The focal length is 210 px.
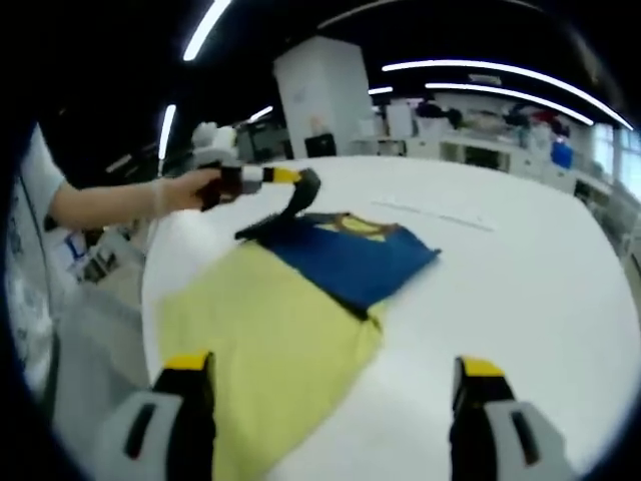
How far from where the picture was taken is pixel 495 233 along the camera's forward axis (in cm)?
30.6

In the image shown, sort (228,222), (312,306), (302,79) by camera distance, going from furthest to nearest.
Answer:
(302,79), (228,222), (312,306)

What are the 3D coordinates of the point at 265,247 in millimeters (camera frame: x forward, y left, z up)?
(403, 128, 23)

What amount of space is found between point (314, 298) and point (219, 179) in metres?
0.23

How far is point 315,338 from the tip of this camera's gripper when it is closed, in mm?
98

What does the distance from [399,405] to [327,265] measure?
0.22m

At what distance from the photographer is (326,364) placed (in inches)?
7.41

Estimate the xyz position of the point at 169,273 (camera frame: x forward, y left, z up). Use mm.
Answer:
(410, 399, -36)

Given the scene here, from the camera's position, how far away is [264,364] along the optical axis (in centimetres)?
19.6

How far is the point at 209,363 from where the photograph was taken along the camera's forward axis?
0.08 metres

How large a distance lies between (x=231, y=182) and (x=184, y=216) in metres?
0.83

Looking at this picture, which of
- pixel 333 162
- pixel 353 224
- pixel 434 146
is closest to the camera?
pixel 353 224

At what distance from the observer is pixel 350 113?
97.46 inches

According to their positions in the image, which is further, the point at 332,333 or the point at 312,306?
the point at 312,306

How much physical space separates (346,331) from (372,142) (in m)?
3.33

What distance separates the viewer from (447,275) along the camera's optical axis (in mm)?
256

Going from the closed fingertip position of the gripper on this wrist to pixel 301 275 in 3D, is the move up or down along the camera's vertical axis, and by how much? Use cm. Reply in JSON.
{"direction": "up", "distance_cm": 3.0}

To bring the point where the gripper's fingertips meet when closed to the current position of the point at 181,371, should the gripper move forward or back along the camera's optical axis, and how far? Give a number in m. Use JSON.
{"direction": "back", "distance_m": 0.059}

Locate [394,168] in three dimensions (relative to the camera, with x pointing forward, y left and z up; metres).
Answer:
(0.774, -0.260, 0.366)

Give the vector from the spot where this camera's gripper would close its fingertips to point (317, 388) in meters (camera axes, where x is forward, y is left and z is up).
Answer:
(0.040, 0.023, -0.065)

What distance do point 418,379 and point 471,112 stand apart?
6.41 m

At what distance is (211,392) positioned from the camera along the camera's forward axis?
7.4 centimetres

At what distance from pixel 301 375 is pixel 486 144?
2.56 meters

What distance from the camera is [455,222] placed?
36.2 cm

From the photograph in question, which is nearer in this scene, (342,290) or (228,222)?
(342,290)

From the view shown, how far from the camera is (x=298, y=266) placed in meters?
0.33

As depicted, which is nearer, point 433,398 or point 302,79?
point 433,398
